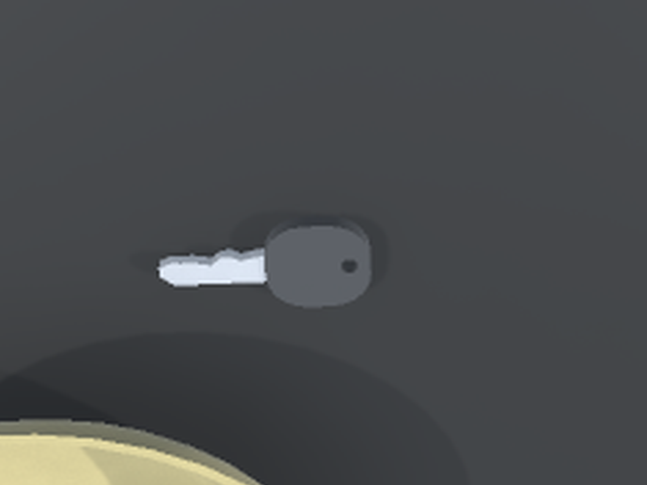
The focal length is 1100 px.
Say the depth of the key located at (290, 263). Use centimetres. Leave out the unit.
25.7
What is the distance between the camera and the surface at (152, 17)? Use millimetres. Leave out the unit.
221
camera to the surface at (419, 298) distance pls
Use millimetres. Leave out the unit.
269
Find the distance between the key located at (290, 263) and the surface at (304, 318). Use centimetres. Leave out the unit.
2.2
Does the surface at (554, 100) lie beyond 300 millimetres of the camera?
no
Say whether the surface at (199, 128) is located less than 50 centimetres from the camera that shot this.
yes
